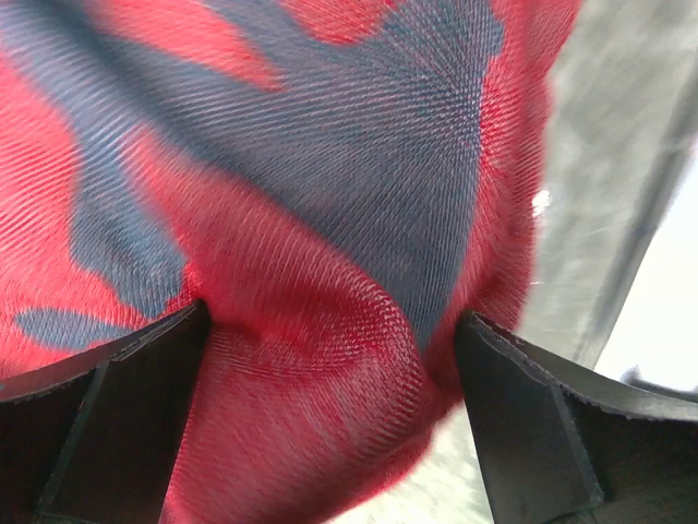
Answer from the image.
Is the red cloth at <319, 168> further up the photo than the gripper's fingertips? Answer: Yes
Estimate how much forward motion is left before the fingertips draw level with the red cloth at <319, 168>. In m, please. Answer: Approx. 0.034 m
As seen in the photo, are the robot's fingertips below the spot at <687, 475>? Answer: No
